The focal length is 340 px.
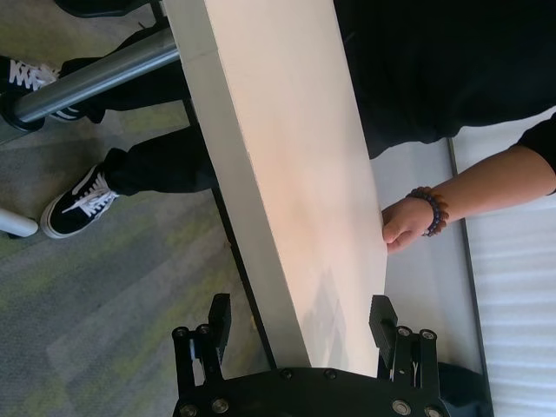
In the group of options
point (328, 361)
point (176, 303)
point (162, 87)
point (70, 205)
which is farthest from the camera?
point (176, 303)

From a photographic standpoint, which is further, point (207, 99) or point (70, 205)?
point (70, 205)

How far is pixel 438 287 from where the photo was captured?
1.402m

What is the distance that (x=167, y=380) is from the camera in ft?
3.686

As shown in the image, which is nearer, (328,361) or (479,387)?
(328,361)

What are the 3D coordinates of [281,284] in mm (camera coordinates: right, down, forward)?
(2, 30, 141)

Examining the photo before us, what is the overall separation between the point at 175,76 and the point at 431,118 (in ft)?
1.723

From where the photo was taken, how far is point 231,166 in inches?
5.22

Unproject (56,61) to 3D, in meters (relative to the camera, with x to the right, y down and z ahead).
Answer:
(-0.619, -0.418, 0.949)

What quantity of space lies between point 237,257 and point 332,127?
56.15 inches

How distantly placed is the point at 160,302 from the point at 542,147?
1.108 m

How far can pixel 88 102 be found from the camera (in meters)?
0.836

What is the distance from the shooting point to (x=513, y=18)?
1.479 feet

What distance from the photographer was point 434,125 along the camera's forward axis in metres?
0.589

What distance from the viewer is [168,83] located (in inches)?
29.63

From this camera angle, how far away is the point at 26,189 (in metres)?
0.817

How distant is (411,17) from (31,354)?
99.6 centimetres

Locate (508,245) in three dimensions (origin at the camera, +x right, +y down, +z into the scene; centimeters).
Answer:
(84.5, 12.8, 124.4)

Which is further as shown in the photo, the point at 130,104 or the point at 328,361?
the point at 130,104

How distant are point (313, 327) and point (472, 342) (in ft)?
5.148

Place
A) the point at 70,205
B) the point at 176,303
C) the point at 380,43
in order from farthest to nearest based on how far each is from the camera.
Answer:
the point at 176,303
the point at 70,205
the point at 380,43

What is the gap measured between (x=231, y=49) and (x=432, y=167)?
1.285 meters

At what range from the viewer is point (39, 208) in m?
0.838
